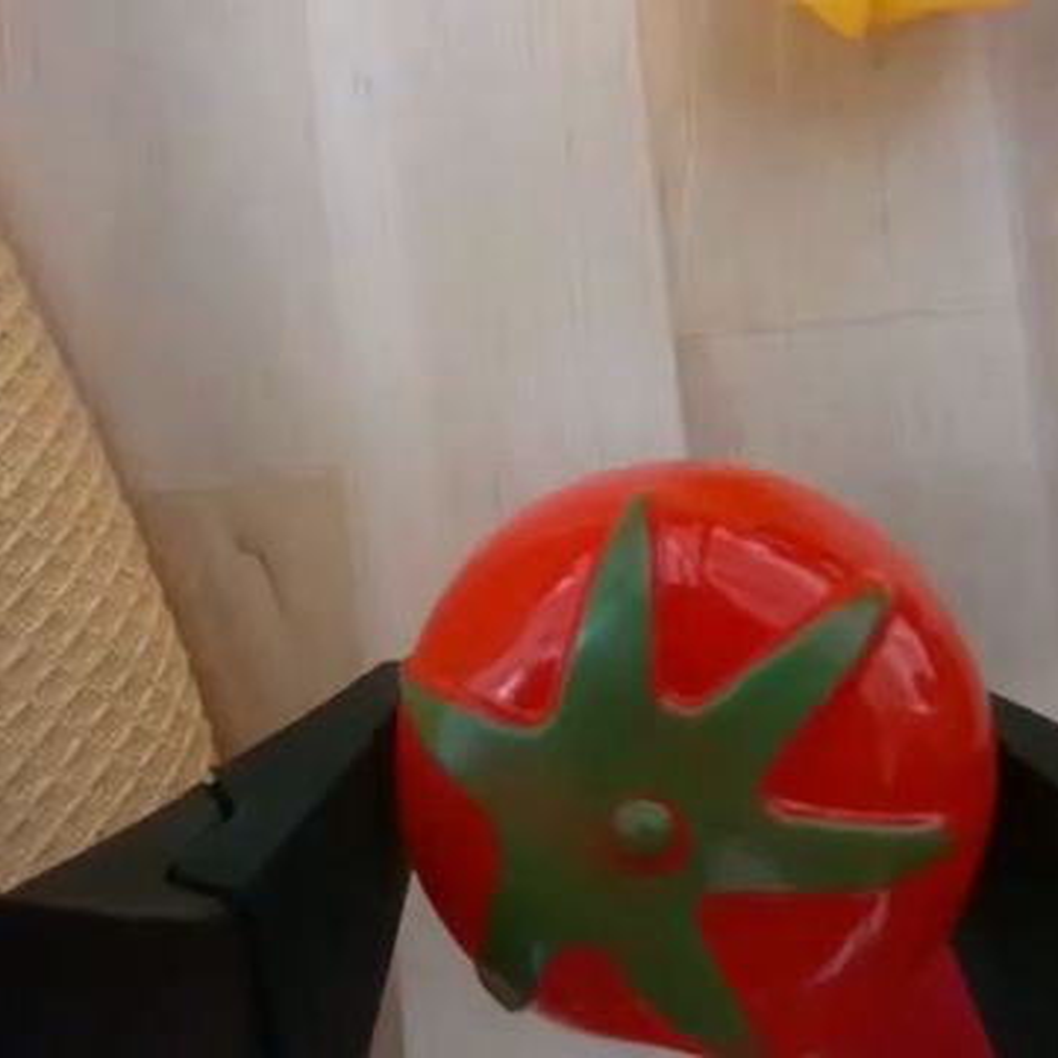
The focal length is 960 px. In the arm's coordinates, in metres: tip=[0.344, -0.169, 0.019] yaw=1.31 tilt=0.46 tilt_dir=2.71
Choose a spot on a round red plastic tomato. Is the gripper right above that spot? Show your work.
Round red plastic tomato: at (695, 747)
Where the gripper would land: (657, 703)
Offset right in the picture ≈ -0.003 m
Offset up in the picture ≈ -0.001 m
Picture right, in the arm's axes = (cos(yaw), sin(yaw)) = (cos(1.31), sin(1.31)) = (0.258, 0.966)
Picture up, in the arm's axes = (-sin(yaw), cos(yaw)) = (-0.966, 0.258)
Move = offset right × picture right + offset up × picture up = -0.003 × (0.258, 0.966) + (-0.001) × (-0.966, 0.258) = (0.000, -0.003) m
Goal = tip + move = (0.344, -0.169) + (0.000, -0.003) = (0.344, -0.172) m
Distance to move = √(0.000² + (-0.003)²) = 0.003 m
Lined up (within 0.02 m)? 0.003 < 0.02, so yes
